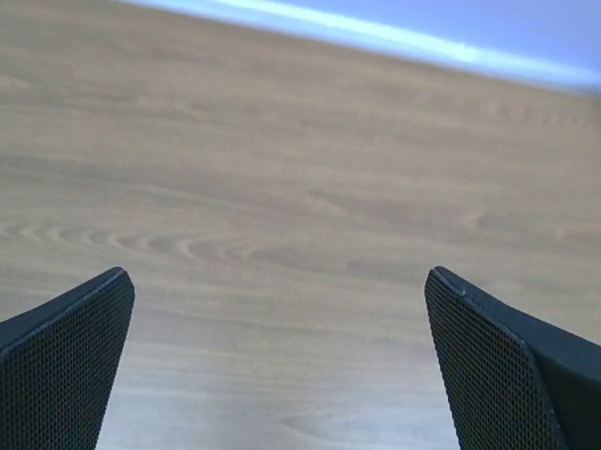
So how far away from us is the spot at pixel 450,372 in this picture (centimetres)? Approximately 13 cm
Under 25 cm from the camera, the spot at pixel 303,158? No
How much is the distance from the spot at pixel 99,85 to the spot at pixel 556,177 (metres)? Approximately 0.54 m
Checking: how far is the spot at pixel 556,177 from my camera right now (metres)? Approximately 0.63 m
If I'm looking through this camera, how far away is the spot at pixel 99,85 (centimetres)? Approximately 54 cm
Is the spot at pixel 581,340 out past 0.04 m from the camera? Yes
